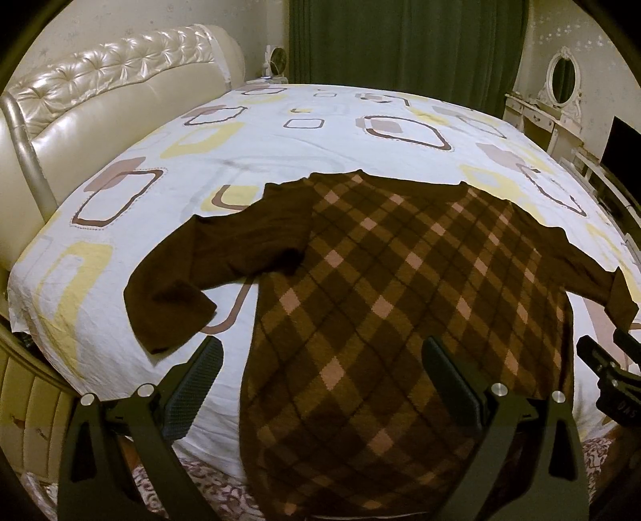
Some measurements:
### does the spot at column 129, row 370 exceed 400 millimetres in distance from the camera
Nope.

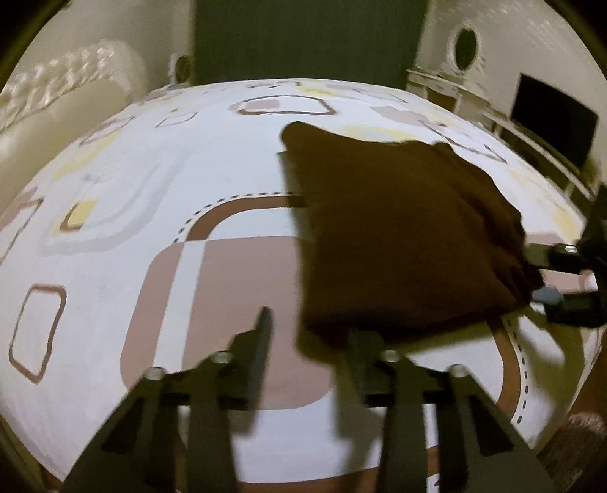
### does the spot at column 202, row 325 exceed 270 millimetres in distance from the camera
Nope.

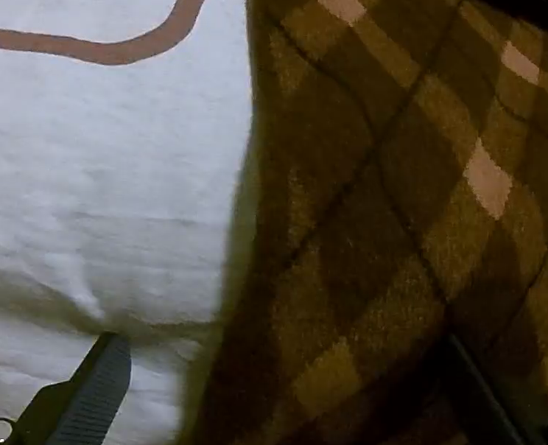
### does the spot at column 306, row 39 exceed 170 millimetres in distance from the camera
Nope.

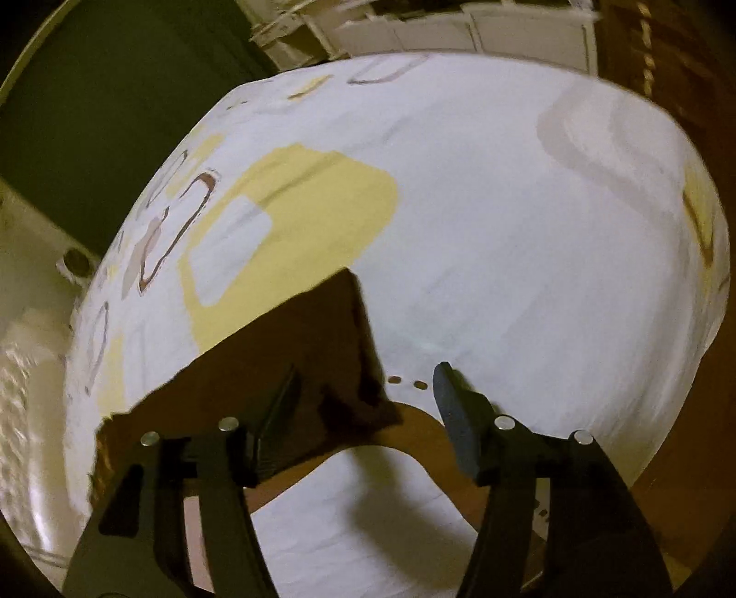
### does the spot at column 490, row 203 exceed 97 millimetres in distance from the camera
Yep.

